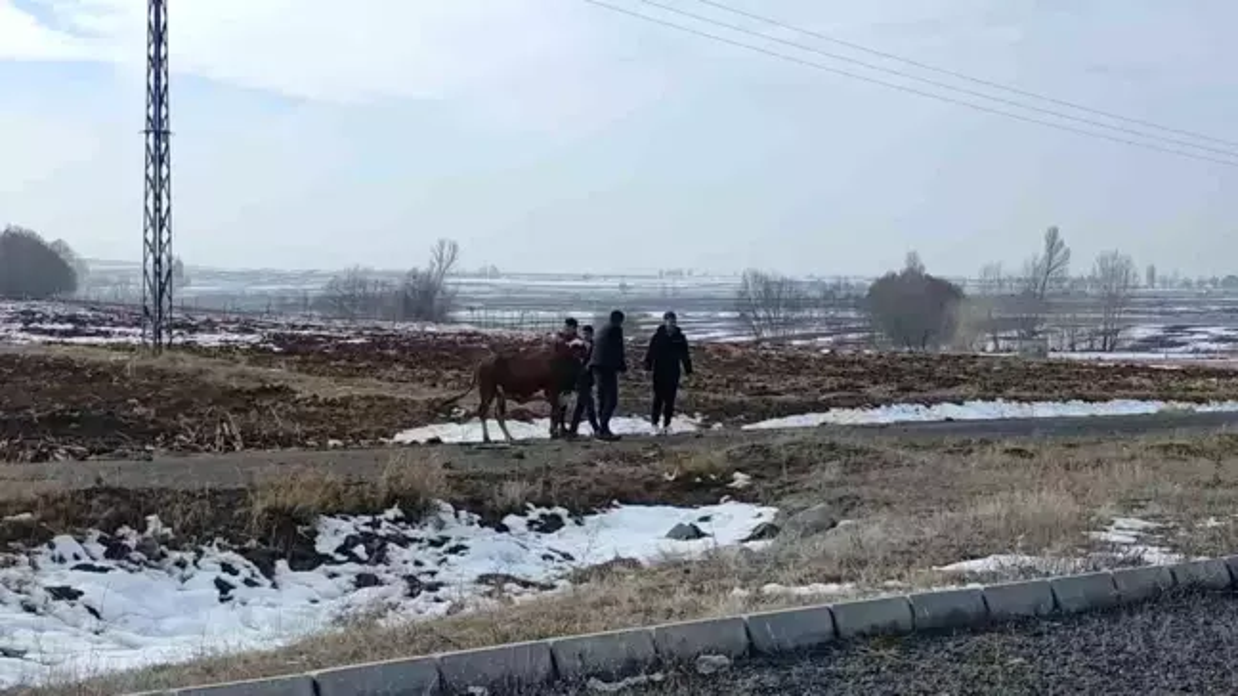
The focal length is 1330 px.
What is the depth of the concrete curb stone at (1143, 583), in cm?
864.1
